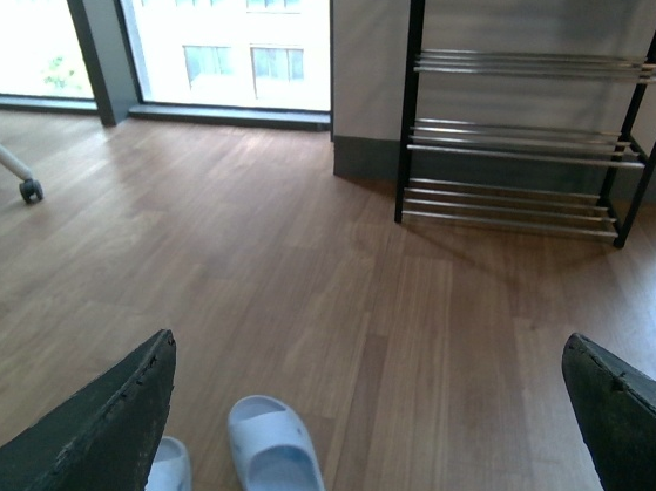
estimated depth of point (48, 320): 33.5 in
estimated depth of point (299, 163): 55.6 in
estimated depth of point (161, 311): 34.1 in
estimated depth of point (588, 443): 3.6 in
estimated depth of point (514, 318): 32.9 in
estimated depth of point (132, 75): 71.4 in
